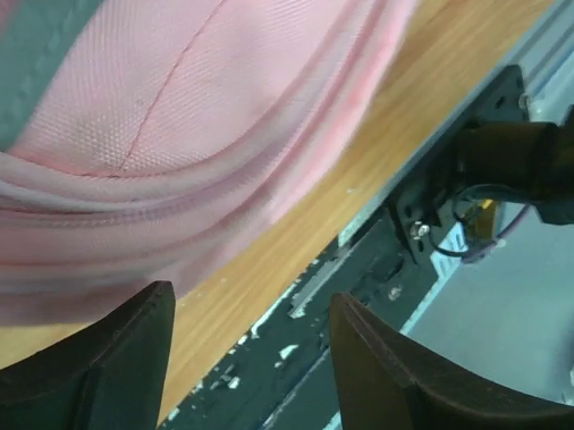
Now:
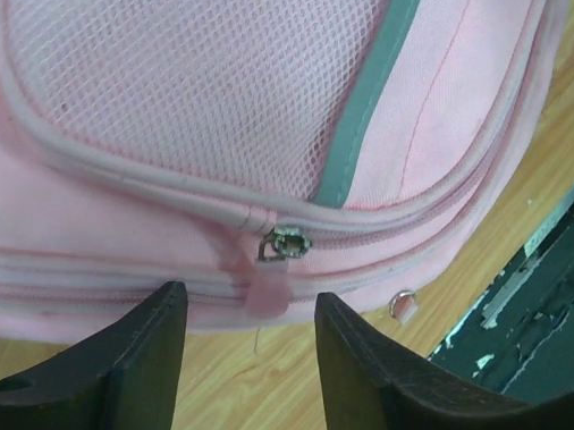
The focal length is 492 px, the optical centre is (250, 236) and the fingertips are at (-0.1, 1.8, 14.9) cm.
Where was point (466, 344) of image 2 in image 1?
[272, 334]
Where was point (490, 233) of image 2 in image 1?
[310, 219]
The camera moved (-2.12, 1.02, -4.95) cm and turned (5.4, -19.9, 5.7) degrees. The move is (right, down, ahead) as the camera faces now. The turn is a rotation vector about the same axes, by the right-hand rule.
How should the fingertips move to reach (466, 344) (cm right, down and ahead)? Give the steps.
Match in image 1: (272, 334)
Lens distortion: small
With the camera's turn undone = (272, 334) rotated by (-5.4, 19.9, -5.7) degrees = (470, 382)
Parallax in y = 382 − 344 = 38 px
Pixels from centre = 382 − 236 = 146 px
Depth = (focal length × move down − pixels from centre × move ahead) ÷ parallax = (492 × 1.02 − 146 × (-4.95)) ÷ 38 = (501.84 − (-722.7)) ÷ 38 = 1224.54 ÷ 38 = 32.2 cm
Right of the camera ≈ 14.3 cm
Down from the camera ≈ 7.1 cm
From the fingertips = (right, down, depth) − fingertips = (14.3, 7.1, 32.2) − (-0.1, 1.8, 14.9) = (14.4, 5.3, 17.3) cm
If I closed now, would that point be between the fingertips? no
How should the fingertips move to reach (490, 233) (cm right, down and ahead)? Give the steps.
Match in image 1: (310, 219)
Lens distortion: small
With the camera's turn undone = (310, 219) rotated by (-5.4, 19.9, -5.7) degrees = (499, 251)
Parallax in y = 251 − 233 = 18 px
Pixels from centre = 251 − 236 = 15 px
Depth = (focal length × move down − pixels from centre × move ahead) ÷ parallax = (492 × 1.02 − 15 × (-4.95)) ÷ 18 = (501.84 − (-74.25)) ÷ 18 = 576.09 ÷ 18 = 32.0 cm
Right of the camera ≈ 15.8 cm
Down from the camera ≈ -0.2 cm
From the fingertips = (right, down, depth) − fingertips = (15.8, -0.2, 32.0) − (-0.1, 1.8, 14.9) = (15.9, -2.0, 17.1) cm
If I closed now, would that point be between the fingertips? no
